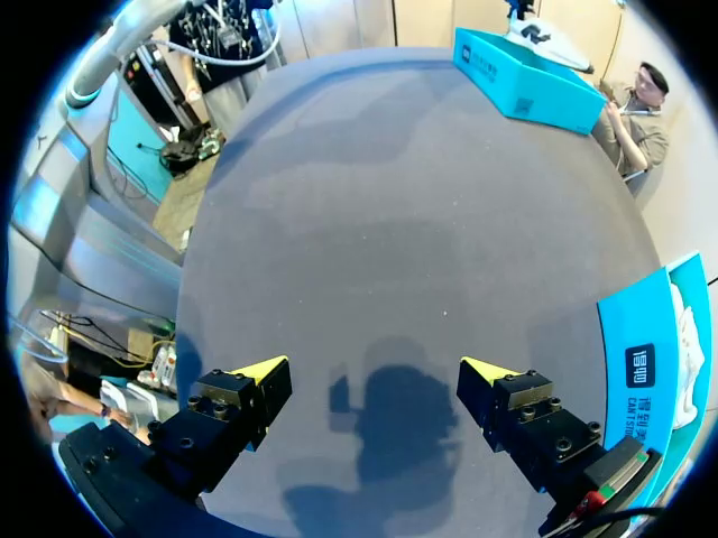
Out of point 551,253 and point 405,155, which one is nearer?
point 551,253

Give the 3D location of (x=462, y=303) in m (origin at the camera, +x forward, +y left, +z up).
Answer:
(0.253, -0.099, -0.031)

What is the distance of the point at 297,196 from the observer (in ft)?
1.074

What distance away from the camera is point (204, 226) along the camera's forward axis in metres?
0.333

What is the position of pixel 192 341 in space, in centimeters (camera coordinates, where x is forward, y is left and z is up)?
(26.4, 27.2, -9.7)

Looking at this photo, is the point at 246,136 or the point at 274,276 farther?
the point at 246,136

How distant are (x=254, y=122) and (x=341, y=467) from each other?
692mm

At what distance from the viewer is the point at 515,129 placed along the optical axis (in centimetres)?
35.2

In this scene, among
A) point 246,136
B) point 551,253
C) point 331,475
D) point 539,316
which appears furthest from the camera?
point 246,136

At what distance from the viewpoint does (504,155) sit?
0.326 metres

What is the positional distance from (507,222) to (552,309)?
5.23 inches

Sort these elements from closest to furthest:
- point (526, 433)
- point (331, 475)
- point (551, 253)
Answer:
point (526, 433)
point (331, 475)
point (551, 253)

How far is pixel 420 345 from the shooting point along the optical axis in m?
0.243

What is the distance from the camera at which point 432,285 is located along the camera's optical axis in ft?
0.865

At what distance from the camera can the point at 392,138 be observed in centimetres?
35.4

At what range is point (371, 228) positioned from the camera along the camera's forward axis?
0.296 metres

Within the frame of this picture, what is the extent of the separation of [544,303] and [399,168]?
0.277m

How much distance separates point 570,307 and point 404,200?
0.274 meters

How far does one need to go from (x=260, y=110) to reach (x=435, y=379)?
27.59 inches

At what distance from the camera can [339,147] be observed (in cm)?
35.8

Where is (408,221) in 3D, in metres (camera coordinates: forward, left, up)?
(0.294, -0.043, 0.070)

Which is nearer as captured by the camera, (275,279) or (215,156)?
(275,279)

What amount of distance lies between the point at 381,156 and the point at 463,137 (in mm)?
157
